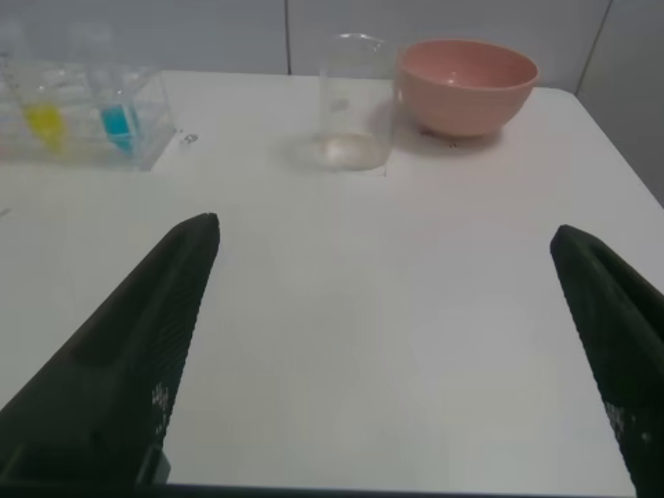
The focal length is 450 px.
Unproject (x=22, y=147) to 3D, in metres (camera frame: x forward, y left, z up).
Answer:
(0.454, 0.307, 0.101)

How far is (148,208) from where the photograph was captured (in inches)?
15.56

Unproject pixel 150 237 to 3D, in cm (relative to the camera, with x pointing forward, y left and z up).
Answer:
(36.6, 14.6, 0.9)

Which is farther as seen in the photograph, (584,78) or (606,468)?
(584,78)

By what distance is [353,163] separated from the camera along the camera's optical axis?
1.465 feet

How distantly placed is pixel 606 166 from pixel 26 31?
0.738m

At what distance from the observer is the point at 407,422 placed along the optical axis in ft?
0.802

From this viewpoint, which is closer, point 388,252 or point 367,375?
point 367,375

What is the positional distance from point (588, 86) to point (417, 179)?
1.183 ft

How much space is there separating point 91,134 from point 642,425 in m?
0.494

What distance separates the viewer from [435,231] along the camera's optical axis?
370 millimetres

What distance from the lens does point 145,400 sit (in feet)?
0.260

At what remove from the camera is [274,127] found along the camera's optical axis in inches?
19.95

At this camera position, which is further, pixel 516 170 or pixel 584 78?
pixel 584 78

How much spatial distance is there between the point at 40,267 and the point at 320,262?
0.685 feet

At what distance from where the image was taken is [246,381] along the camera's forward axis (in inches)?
10.45

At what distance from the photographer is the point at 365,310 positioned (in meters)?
0.306
